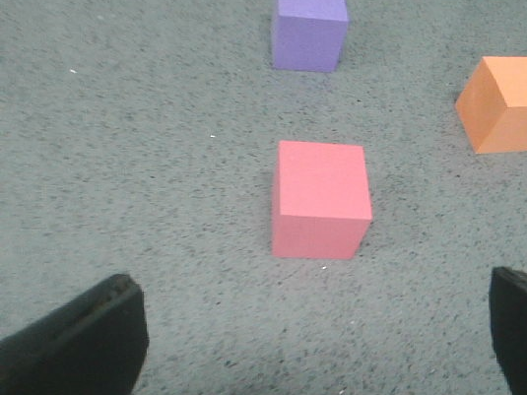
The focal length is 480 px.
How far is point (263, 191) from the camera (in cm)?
38.0
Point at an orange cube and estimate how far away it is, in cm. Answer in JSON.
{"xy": [510, 102], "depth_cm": 39.6}
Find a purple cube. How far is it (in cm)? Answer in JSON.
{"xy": [309, 23], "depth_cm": 42.1}
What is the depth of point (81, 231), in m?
0.337
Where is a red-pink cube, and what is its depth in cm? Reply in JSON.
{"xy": [320, 203], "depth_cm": 31.0}
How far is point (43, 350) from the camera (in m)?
0.068
